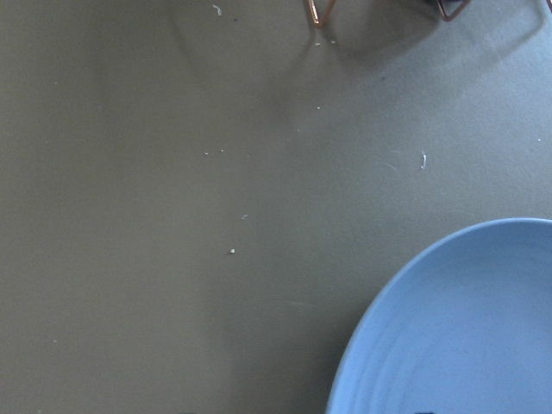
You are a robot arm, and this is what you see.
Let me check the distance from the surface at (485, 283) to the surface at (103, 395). approx. 19.6 cm
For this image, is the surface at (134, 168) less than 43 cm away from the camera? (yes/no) yes
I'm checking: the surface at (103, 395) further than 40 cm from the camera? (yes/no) no
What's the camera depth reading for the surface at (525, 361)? approx. 21.4 cm
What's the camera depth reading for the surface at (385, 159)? approx. 22.8 cm
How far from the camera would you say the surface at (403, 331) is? approx. 19.8 cm
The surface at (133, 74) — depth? approx. 21.0 cm
